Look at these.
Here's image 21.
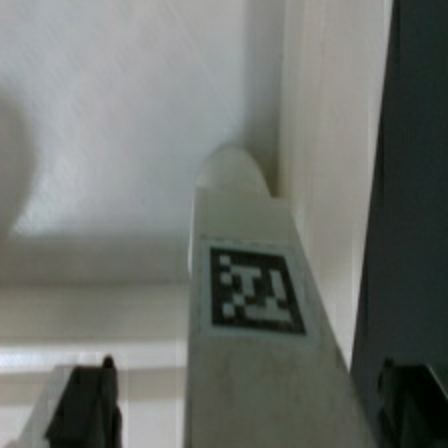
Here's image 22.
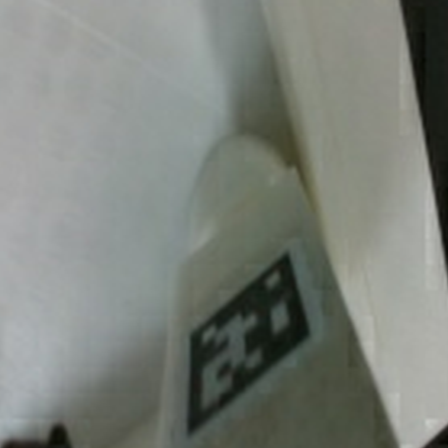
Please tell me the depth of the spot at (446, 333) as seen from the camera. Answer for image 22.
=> 13.4 cm
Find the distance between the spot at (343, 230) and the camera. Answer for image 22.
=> 12.6 cm
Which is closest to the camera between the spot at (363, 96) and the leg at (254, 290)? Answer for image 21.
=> The leg at (254, 290)
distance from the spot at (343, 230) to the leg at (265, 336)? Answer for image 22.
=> 5.0 cm
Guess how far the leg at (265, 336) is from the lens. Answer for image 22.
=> 8.3 cm
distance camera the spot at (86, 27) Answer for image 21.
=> 11.5 cm
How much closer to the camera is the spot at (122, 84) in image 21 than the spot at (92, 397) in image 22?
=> 3.5 cm
